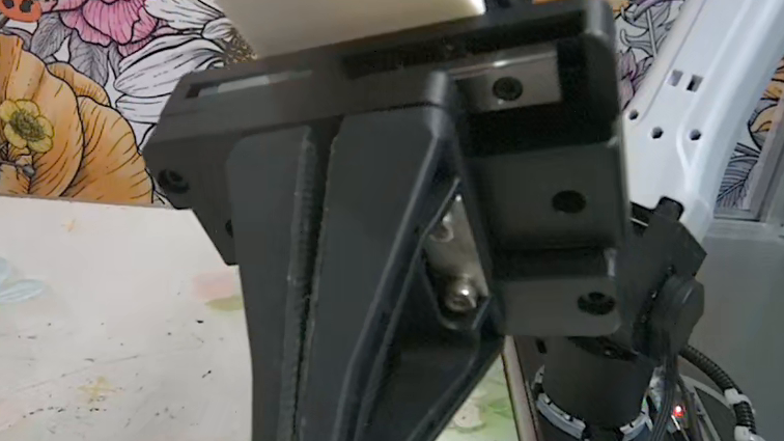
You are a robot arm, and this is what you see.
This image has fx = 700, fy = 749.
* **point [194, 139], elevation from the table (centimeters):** 27
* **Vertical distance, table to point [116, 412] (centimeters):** 0
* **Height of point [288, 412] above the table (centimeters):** 24
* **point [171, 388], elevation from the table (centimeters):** 0
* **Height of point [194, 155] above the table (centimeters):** 26
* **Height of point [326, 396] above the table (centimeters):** 25
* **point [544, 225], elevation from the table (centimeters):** 25
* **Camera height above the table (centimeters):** 33
